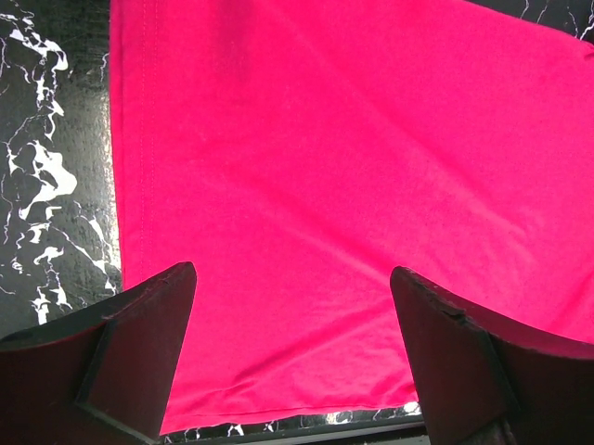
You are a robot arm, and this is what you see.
1. Estimate how far from the lens the surface at 569,239 is.
Roughly 0.392 meters.
2. Depth estimate for the surface at 324,205, please.
Roughly 0.306 meters.
3. Find the depth of the surface at 264,223.
Roughly 0.300 meters.
4. Are the camera and the surface at 540,155 separated by more than 0.1 meters?
Yes.
5. the surface at 369,417 vs the surface at 368,105, which is further away
The surface at 369,417.
6. What's the range from the camera to the surface at 557,70?
Roughly 0.304 meters.
